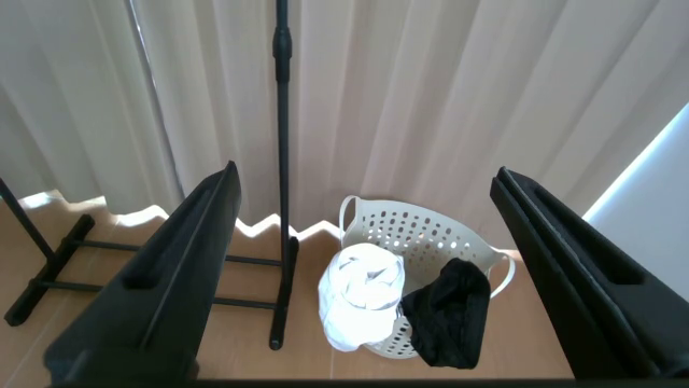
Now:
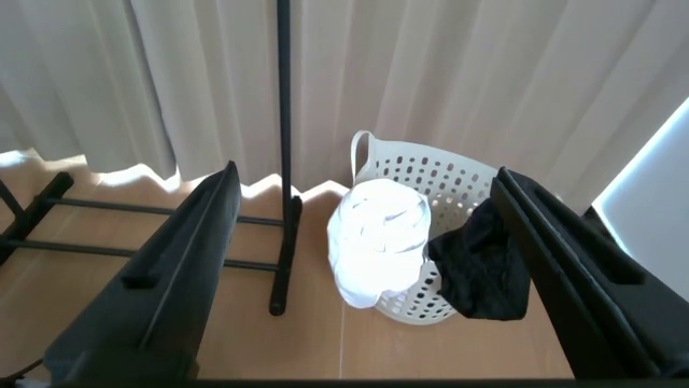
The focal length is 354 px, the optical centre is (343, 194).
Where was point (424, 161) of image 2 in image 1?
[405, 215]
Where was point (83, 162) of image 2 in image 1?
[103, 203]
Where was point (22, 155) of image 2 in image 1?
[48, 197]
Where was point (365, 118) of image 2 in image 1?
[354, 173]
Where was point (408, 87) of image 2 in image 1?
[391, 151]
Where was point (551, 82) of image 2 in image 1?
[515, 149]
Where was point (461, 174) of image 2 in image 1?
[436, 227]
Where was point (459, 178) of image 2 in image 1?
[435, 230]
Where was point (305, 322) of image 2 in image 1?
[300, 356]
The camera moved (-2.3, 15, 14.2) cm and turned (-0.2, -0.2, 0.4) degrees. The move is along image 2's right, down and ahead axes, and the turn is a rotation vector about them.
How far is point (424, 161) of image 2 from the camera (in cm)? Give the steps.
Match in image 1: (405, 215)
Lens distortion: small
Corrected for the turn = (405, 215) rotated by (0.2, 0.2, -0.4) degrees = (406, 213)
Shift in y = 213 − 161 = 52 px
Pixels from centre = 213 − 194 = 19 px
Depth = (focal length × move down − pixels from centre × move ahead) / shift = (354 × 15 − 19 × 14.2) / 52 = (5310 − 269.8) / 52 = 5040.2 / 52 = 96.9 cm
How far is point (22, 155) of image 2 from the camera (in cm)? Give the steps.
Match in image 1: (48, 197)
Lens distortion: small
Corrected for the turn = (48, 197) rotated by (0.2, 0.2, -0.4) degrees = (50, 198)
Shift in y = 198 − 155 = 43 px
Pixels from centre = 198 − 194 = 4 px
Depth = (focal length × move down − pixels from centre × move ahead) / shift = (354 × 15 − 4 × 14.2) / 43 = (5310 − 56.8) / 43 = 5253.2 / 43 = 122.2 cm
